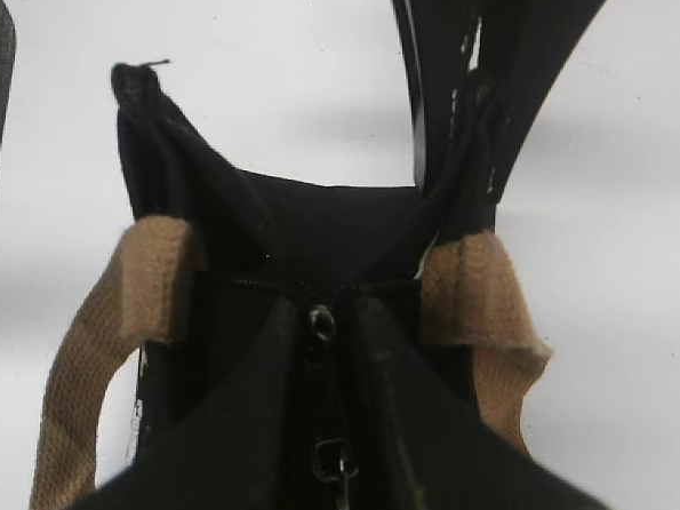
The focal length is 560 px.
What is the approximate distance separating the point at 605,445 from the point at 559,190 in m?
0.132

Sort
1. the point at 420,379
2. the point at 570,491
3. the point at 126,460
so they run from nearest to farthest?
the point at 570,491
the point at 420,379
the point at 126,460

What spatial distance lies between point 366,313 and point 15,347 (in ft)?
0.850

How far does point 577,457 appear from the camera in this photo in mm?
287

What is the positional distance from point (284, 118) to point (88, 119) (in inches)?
4.37

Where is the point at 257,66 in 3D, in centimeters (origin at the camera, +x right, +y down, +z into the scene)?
(-4.7, -10.8, 31.8)

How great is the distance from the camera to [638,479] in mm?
286

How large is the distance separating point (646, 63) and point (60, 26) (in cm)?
33.7

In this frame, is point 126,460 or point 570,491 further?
point 126,460

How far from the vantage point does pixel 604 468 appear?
0.941 feet

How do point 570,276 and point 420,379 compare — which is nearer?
point 420,379

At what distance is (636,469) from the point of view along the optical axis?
0.287 metres

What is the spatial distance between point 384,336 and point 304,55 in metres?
0.254

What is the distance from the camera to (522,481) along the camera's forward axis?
6.3cm

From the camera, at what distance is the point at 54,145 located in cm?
31.4

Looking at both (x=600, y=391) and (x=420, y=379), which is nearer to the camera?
(x=420, y=379)

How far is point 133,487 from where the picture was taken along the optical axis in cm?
6.2

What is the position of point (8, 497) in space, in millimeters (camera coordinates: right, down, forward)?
(-166, 121, 285)

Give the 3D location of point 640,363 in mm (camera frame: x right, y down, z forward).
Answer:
(154, 55, 295)

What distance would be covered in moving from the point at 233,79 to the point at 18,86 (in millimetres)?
123

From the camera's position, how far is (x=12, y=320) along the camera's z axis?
0.982 ft

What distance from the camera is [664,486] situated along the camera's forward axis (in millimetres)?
286

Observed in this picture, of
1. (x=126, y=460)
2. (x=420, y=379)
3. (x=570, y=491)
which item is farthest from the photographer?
(x=126, y=460)
